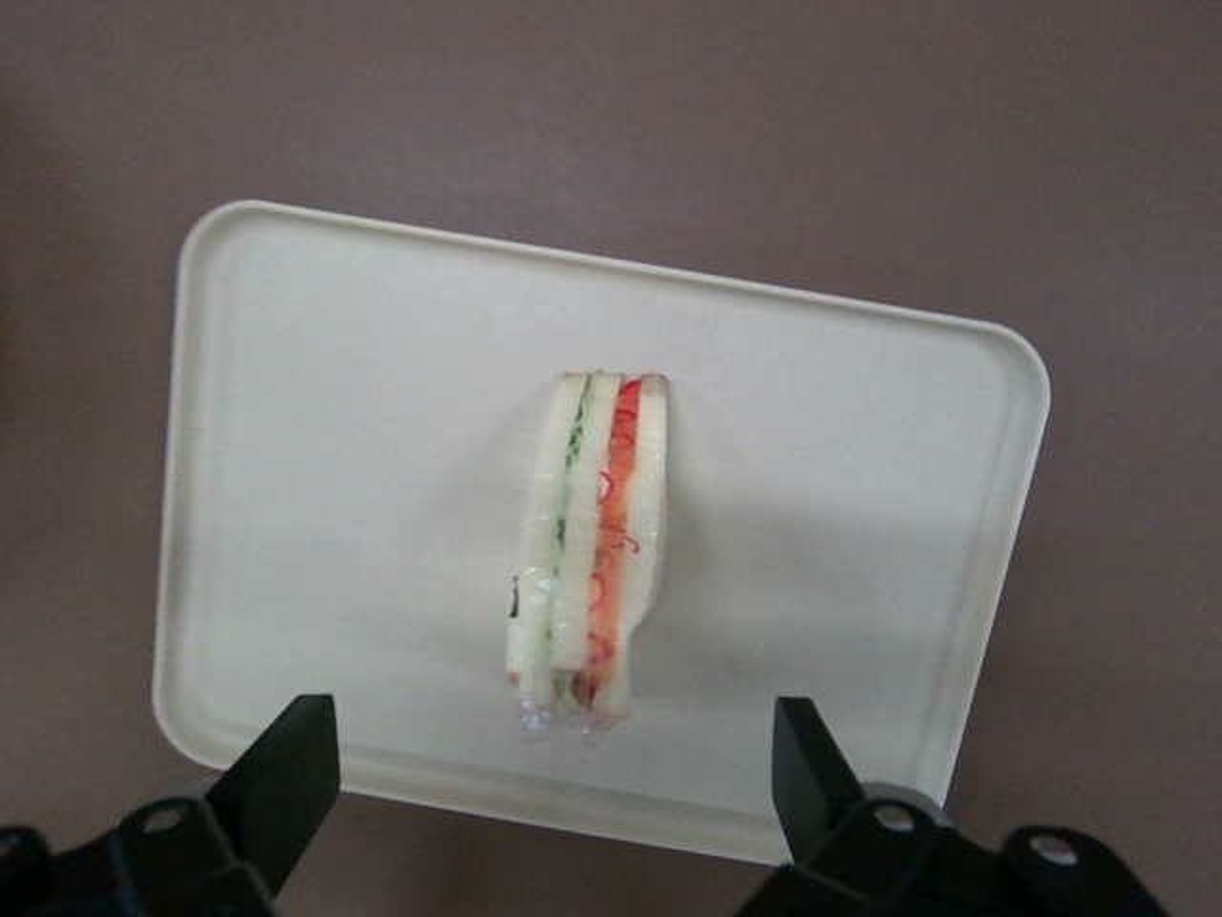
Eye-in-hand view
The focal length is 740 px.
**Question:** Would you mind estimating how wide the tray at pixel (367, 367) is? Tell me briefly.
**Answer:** Width-wise, the tray at pixel (367, 367) comes in at 0.266 m.

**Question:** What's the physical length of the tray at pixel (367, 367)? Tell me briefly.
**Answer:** Physically, the tray at pixel (367, 367) is about 0.381 m in length.

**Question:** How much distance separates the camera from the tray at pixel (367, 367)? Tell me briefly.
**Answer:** Measured from the camera, the tray at pixel (367, 367) is 0.326 m away.

